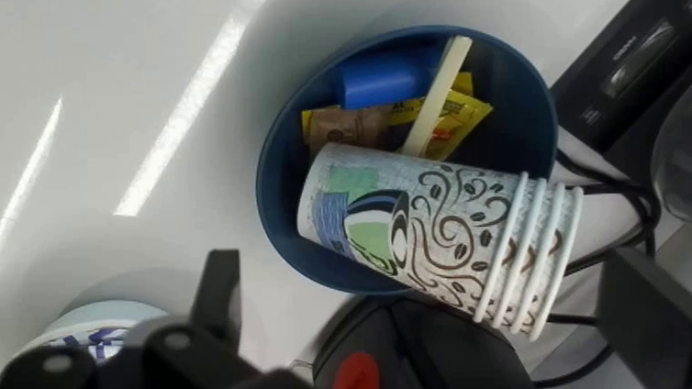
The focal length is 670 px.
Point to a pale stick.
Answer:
(438,97)

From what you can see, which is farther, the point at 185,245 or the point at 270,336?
the point at 270,336

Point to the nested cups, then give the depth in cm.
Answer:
[440, 227], 35.2 cm

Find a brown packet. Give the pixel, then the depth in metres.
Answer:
(345, 130), 0.411 metres

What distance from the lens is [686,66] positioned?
1.460 ft

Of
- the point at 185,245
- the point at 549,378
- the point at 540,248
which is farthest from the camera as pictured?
the point at 549,378

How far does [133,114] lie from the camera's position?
388 millimetres

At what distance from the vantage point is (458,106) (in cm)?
41.6

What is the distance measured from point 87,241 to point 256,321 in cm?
14.2

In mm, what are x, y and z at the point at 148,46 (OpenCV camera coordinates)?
(-110, -83, 367)

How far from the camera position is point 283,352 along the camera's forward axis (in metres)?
0.531

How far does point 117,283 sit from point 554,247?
0.285 m

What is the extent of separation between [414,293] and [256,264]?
121mm

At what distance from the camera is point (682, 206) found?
0.477 metres

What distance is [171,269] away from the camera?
0.458 meters

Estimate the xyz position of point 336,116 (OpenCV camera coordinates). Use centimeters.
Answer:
(-0.6, -4.7, 40.4)

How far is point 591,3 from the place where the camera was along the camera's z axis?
42.3 cm

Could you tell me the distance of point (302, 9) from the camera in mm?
378

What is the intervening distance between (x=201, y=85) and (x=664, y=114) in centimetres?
29.8

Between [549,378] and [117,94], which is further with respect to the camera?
[549,378]
